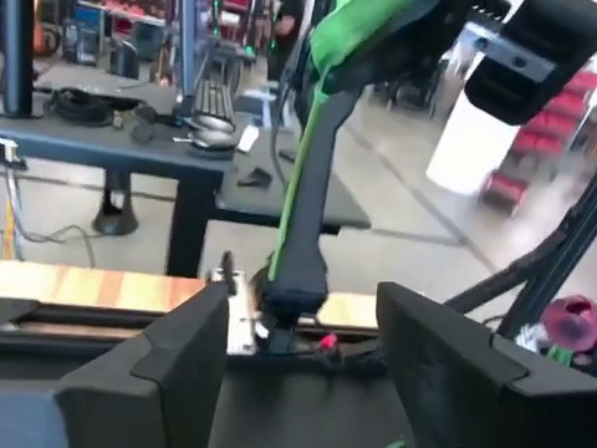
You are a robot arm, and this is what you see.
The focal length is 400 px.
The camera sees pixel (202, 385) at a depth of 7.6 cm.
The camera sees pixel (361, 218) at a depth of 93.0 cm.
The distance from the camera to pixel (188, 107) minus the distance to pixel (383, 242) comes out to -204.6 cm.
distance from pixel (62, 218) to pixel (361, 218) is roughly 186.8 cm
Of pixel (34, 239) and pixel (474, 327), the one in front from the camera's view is pixel (474, 327).
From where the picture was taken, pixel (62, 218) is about 211.9 cm away.
